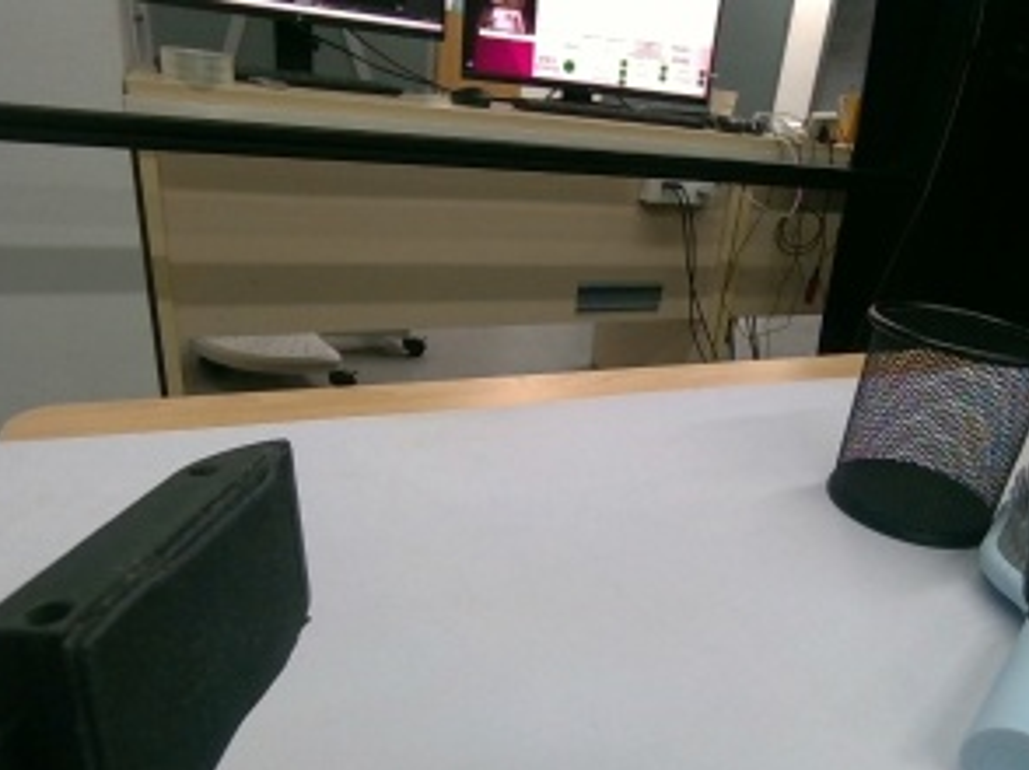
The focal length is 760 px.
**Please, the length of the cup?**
Around 12.0 centimetres

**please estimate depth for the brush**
Around 21.7 centimetres

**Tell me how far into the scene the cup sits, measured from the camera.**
Around 34.8 centimetres

